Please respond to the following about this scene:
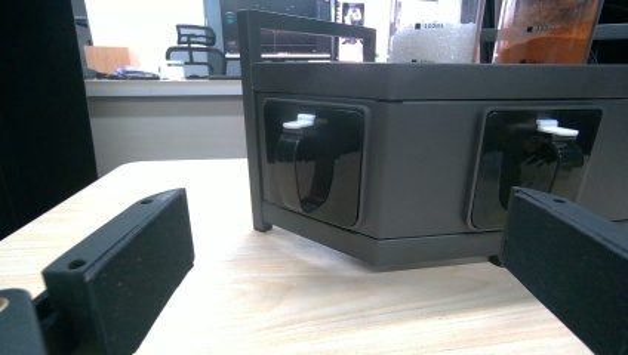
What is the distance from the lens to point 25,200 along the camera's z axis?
118.8 cm

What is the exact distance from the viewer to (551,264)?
79 millimetres

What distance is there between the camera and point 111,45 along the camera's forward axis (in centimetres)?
389.8

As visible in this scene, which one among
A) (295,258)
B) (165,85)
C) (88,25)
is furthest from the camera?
(88,25)

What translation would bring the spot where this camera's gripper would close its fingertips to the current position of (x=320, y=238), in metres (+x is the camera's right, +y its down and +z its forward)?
(-0.004, 0.045, 0.158)

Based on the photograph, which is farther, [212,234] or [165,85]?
[165,85]

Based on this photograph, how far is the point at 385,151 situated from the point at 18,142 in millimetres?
1438

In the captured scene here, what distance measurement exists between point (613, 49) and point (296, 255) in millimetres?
1601

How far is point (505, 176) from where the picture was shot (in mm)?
233

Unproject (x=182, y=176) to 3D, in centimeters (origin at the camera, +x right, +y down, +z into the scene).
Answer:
(-19.7, -0.1, 48.9)

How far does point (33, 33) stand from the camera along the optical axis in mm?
1087

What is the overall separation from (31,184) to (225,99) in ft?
2.714

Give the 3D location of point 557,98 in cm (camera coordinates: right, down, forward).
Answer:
(17.1, -5.5, 22.2)

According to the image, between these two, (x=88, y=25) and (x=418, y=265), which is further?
(x=88, y=25)

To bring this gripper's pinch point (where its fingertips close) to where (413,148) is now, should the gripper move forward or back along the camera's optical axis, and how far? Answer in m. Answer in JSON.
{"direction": "forward", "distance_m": 0.107}

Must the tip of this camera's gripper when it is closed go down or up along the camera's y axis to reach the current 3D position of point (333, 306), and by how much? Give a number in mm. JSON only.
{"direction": "down", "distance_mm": 79}

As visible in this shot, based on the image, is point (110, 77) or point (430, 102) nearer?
point (430, 102)

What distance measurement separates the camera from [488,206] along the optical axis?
239 mm

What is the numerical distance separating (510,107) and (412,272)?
0.464 feet

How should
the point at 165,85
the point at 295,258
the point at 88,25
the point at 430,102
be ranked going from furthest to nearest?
the point at 88,25
the point at 165,85
the point at 295,258
the point at 430,102

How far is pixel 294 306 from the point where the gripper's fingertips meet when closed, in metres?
0.128

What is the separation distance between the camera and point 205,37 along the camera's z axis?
248.4cm

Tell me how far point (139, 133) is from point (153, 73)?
1.063 feet

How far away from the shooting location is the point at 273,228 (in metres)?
0.329

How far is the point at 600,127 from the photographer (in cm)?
23.4

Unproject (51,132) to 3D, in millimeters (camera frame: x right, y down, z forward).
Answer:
(-969, -168, 1181)

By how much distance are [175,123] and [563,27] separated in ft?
5.126
